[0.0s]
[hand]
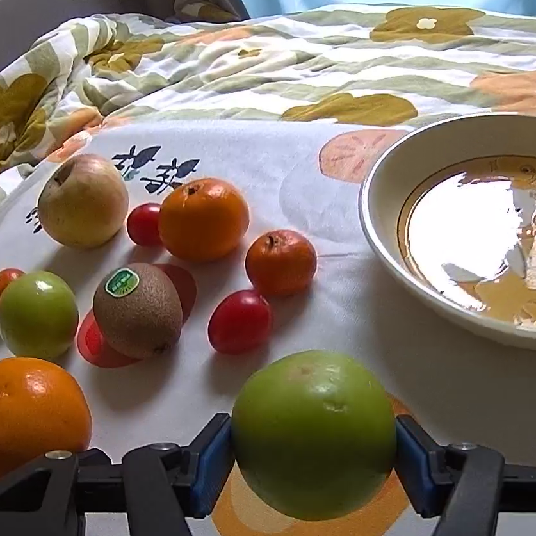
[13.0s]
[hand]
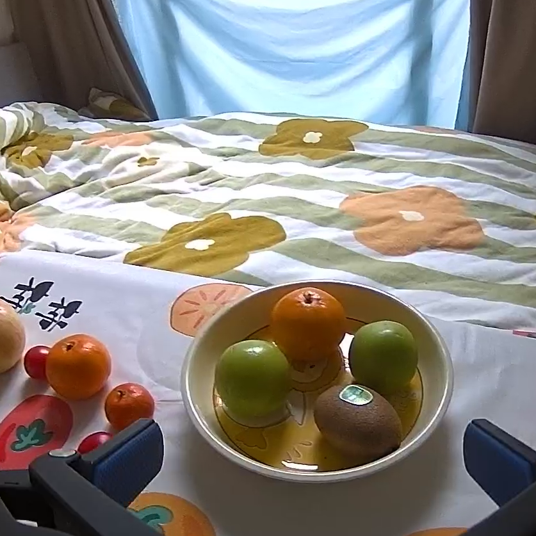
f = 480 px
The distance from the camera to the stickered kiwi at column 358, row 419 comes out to 0.297m.
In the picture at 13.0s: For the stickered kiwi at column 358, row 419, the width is 0.047m.
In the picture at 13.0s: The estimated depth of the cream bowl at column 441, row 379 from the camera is 0.339m.
